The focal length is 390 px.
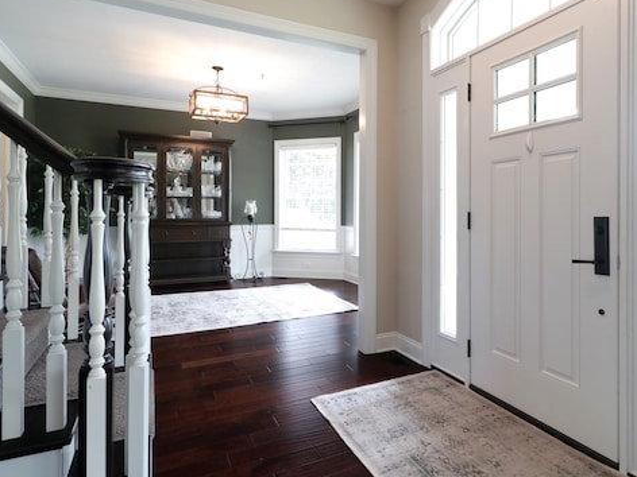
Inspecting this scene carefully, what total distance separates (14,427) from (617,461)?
2350 mm

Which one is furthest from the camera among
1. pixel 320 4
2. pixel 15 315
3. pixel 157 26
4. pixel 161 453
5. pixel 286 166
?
pixel 286 166

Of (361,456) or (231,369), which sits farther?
(231,369)

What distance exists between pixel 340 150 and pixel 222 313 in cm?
335

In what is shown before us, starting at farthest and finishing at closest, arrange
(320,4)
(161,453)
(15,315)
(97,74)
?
(97,74) → (320,4) → (161,453) → (15,315)

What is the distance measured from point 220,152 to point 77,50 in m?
2.30

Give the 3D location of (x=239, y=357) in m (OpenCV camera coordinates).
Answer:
(-0.61, 0.94, 3.25)

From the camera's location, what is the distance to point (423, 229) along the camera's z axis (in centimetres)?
292

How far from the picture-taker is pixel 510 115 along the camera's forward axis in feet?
7.12

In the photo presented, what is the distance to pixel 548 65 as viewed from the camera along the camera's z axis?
1.92 meters

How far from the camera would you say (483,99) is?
232 cm

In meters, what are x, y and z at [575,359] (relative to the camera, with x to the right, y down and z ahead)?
(1.28, 0.60, 1.84)

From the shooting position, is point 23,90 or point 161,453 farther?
point 23,90

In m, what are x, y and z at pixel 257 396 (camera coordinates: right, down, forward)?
(-0.37, 0.99, 2.57)

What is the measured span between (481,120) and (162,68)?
3.96m

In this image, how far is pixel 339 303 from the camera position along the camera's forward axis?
492cm

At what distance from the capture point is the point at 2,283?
2044mm

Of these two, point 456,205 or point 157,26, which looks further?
point 157,26

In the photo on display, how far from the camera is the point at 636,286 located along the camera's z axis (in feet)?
5.14

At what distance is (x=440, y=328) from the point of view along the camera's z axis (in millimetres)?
2819

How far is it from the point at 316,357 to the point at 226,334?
1.08 m

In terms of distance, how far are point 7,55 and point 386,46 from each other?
411 centimetres

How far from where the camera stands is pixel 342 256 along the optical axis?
6.69 meters
